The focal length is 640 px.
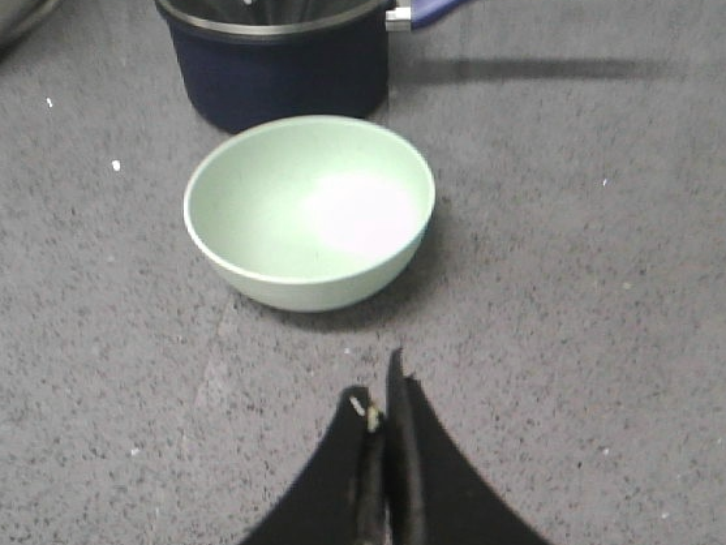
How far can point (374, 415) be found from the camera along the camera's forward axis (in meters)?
0.099

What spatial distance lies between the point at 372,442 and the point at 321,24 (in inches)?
13.93

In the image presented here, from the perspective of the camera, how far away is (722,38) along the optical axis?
54.0cm

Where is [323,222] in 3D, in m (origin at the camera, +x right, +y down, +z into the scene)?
(-0.025, -0.032, 0.405)

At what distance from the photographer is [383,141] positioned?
38.0 centimetres

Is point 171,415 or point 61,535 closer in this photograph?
point 61,535

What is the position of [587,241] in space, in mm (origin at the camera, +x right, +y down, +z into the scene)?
(136, -19, 388)

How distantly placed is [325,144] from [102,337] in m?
0.170

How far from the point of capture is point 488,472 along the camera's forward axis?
29.7 cm

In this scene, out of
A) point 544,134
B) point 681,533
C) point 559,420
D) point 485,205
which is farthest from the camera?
point 544,134

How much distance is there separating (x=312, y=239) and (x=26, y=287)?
16.7 cm

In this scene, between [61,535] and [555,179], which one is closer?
[61,535]

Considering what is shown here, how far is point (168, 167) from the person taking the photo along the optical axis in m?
0.448

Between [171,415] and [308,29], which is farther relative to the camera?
[308,29]

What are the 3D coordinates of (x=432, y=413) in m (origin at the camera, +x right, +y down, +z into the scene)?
(0.011, 0.022, 0.100)

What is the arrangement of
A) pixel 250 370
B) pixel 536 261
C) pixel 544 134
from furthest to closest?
pixel 544 134 → pixel 536 261 → pixel 250 370

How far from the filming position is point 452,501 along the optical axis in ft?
0.251

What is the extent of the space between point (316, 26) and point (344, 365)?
210 mm

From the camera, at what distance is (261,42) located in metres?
0.394

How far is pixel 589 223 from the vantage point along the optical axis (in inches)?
15.69

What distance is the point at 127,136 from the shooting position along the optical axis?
1.551 feet

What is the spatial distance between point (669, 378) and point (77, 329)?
31.4 cm

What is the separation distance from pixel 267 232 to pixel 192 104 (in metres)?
0.162
